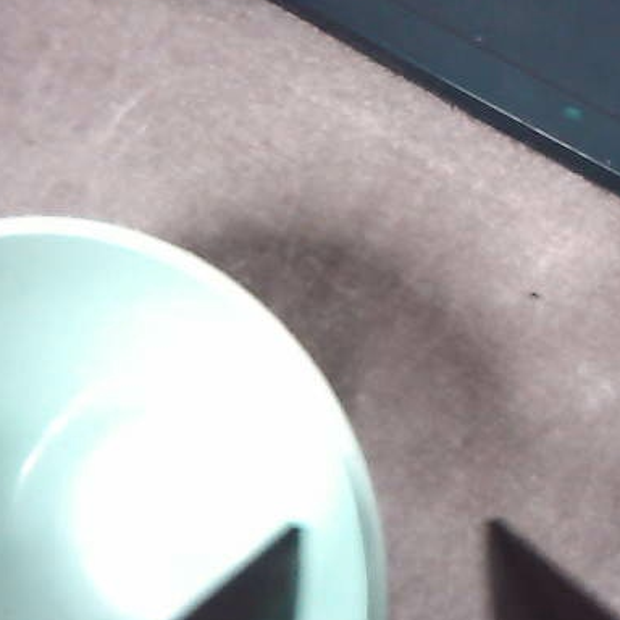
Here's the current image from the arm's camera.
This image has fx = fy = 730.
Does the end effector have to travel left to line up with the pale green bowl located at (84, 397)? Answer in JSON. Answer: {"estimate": true}
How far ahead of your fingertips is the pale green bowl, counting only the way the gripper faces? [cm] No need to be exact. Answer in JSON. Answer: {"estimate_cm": 4}
